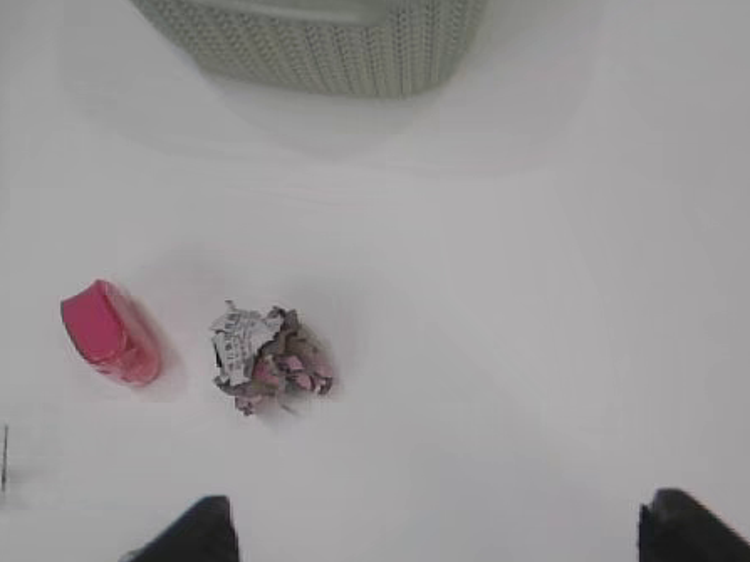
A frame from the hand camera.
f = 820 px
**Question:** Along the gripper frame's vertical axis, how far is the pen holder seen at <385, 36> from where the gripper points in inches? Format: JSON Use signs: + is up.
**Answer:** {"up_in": 2.1}

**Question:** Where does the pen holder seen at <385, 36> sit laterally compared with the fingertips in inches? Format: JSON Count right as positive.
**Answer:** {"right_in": -0.5}

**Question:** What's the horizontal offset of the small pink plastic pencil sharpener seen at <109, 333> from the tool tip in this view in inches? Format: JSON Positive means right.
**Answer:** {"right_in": -4.5}

